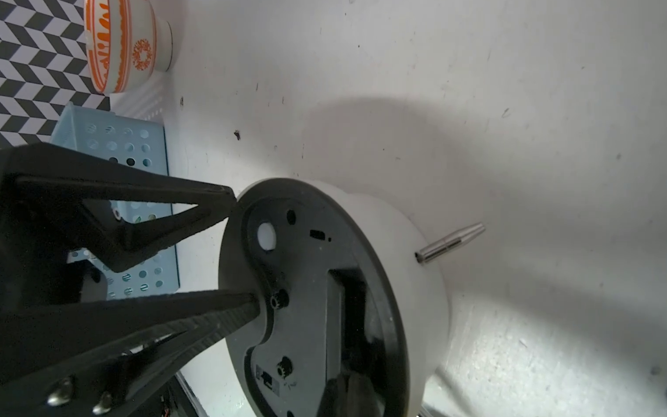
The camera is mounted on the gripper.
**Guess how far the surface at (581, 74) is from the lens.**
Estimated at 0.097 m.

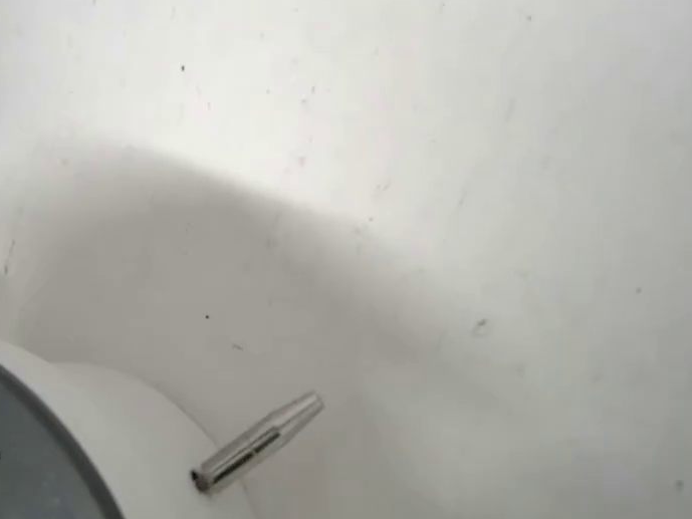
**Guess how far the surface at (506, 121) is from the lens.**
Estimated at 0.130 m.

